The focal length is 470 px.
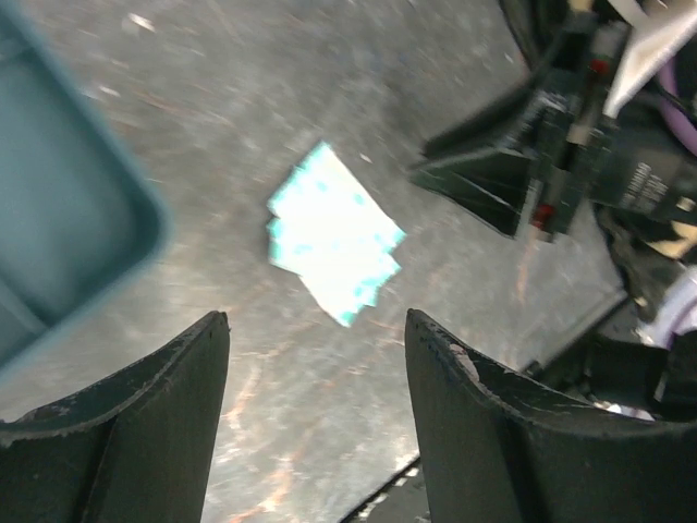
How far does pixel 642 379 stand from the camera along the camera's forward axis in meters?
0.435

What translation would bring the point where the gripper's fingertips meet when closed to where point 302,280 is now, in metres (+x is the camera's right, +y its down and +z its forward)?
(-0.019, -0.007, 0.150)

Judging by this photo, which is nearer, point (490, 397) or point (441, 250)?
point (490, 397)

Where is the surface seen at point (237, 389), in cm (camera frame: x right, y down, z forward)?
(-6.6, 7.6, 27.5)

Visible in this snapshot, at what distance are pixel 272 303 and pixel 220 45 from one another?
154 millimetres

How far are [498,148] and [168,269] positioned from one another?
0.187 meters

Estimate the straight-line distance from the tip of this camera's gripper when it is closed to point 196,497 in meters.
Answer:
0.061

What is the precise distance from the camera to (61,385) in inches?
8.68

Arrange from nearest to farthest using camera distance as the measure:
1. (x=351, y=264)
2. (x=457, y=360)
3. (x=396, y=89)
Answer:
1. (x=457, y=360)
2. (x=351, y=264)
3. (x=396, y=89)

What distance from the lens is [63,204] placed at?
22.0cm

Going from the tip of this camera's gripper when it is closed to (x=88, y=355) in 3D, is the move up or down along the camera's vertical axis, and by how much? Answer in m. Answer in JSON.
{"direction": "down", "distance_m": 0.028}

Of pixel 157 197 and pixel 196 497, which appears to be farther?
pixel 157 197

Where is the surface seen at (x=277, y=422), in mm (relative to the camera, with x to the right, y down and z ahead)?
(-45, 100, 290)

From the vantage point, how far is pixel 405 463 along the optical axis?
13.96 inches

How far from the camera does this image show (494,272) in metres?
0.412

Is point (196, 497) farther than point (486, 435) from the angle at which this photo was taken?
Yes

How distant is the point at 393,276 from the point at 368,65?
0.149 m

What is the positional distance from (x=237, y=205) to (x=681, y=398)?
384mm

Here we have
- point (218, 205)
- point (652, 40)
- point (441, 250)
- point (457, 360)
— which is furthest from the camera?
point (441, 250)

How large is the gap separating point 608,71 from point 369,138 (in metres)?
0.156

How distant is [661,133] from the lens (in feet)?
0.721

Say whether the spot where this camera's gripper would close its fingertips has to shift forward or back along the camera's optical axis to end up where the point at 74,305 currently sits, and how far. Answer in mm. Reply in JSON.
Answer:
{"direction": "forward", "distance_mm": 74}

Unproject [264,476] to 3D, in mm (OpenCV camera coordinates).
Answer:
(-52, 132, 286)

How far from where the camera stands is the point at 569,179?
0.776ft

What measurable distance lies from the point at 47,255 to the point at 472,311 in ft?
1.008

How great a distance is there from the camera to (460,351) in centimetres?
10.7

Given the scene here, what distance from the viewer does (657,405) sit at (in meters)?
0.415
